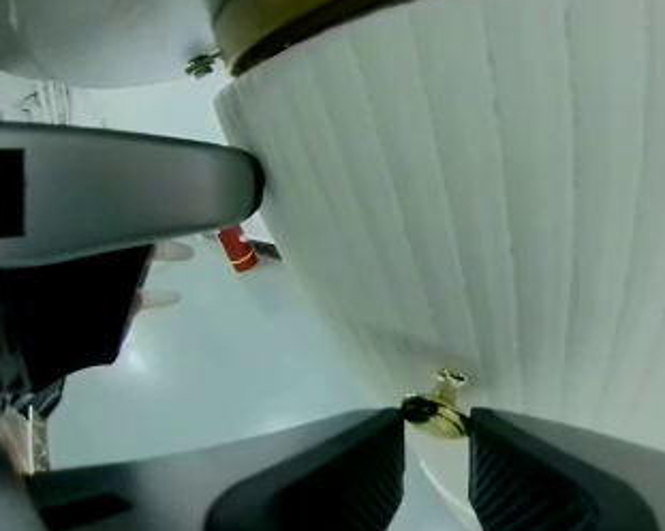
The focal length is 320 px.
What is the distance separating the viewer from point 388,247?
9.2 cm

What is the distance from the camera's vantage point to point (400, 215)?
0.083 meters

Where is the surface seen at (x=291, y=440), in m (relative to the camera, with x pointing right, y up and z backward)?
(-0.013, -0.047, -0.087)

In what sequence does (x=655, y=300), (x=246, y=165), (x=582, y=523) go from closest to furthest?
(x=582, y=523)
(x=655, y=300)
(x=246, y=165)

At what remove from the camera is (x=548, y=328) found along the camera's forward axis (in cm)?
7.5

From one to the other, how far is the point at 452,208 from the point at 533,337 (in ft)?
0.152

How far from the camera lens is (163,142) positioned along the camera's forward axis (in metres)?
0.089

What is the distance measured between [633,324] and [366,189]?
9.5 centimetres

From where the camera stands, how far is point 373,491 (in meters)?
0.095

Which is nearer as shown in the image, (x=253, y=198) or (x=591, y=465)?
(x=591, y=465)

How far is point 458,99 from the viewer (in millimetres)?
58

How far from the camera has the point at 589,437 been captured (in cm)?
6.3

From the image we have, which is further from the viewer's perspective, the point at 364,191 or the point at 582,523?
the point at 364,191

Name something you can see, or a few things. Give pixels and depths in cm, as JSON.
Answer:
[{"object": "small brass knob", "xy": [443, 412], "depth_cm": 10.3}]

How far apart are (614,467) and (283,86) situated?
129 millimetres

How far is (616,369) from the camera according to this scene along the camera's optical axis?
0.080 m

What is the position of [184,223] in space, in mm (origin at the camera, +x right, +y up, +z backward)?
(-44, 12, -98)

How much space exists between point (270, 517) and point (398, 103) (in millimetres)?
91
